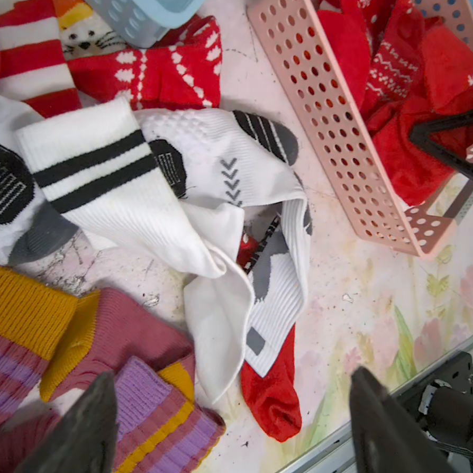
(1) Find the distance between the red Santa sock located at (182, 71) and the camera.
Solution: I'd estimate 285 mm.
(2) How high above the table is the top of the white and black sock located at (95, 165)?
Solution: It reaches 80 mm.
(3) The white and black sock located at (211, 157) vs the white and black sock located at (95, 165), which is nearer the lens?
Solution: the white and black sock located at (95, 165)
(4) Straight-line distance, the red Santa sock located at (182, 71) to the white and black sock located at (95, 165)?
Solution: Roughly 108 mm.
